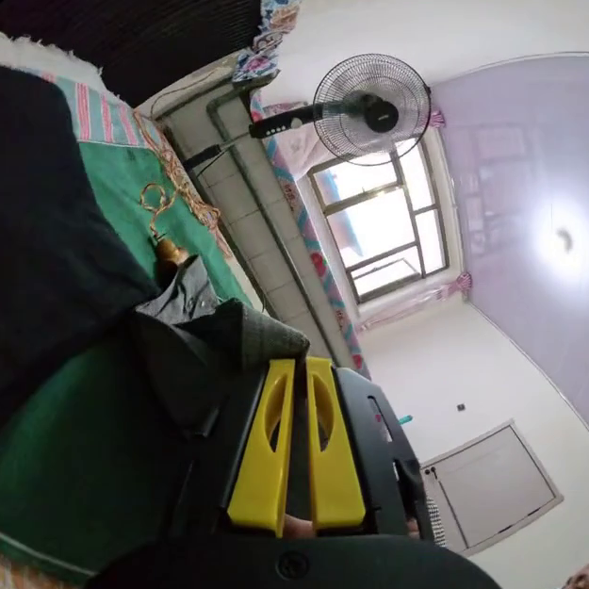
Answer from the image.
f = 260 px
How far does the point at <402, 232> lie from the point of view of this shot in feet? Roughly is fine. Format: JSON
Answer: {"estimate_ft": 13}
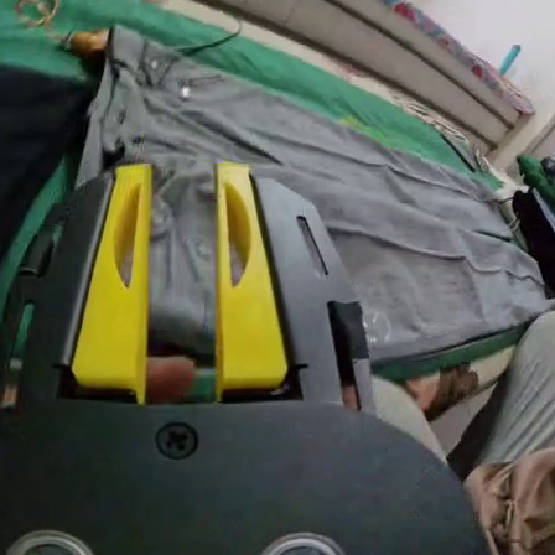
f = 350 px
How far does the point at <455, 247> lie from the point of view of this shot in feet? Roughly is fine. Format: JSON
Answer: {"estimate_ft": 2}
